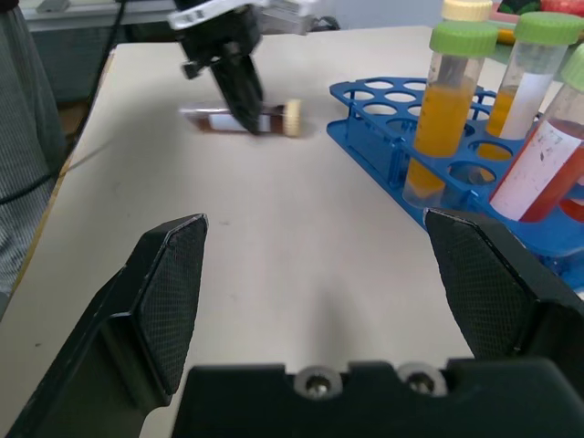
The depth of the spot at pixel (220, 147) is 13 in.
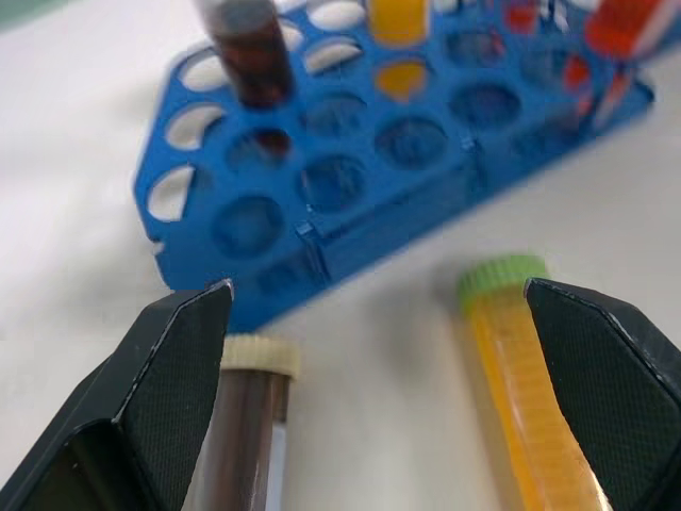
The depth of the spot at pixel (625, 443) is 3 in.
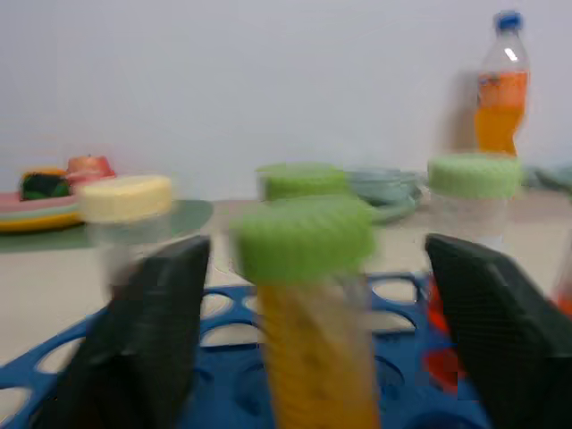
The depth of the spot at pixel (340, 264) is 3 in.
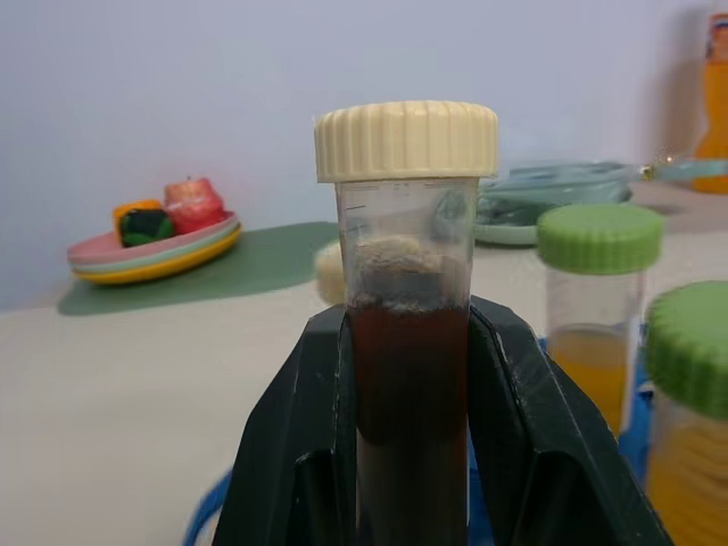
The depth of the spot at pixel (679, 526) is 4 in.
